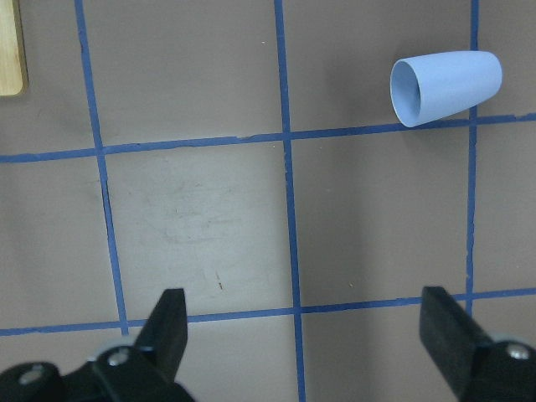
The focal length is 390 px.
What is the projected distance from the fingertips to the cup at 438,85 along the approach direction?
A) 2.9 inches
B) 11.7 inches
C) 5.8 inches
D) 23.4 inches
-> B
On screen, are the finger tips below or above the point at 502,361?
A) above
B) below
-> A
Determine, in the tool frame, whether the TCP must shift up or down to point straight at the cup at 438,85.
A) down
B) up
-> B
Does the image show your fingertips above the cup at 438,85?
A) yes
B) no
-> B
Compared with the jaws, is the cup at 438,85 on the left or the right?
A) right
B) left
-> A
